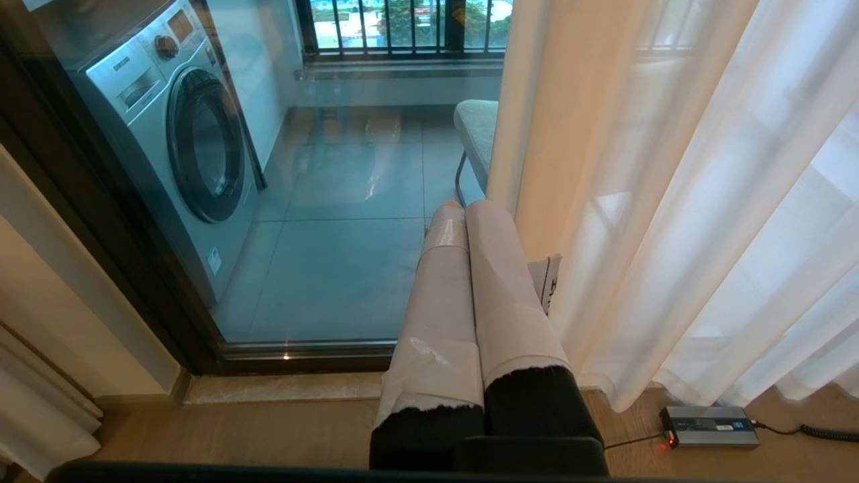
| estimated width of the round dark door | 139 mm. |
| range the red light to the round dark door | 1396 mm. |
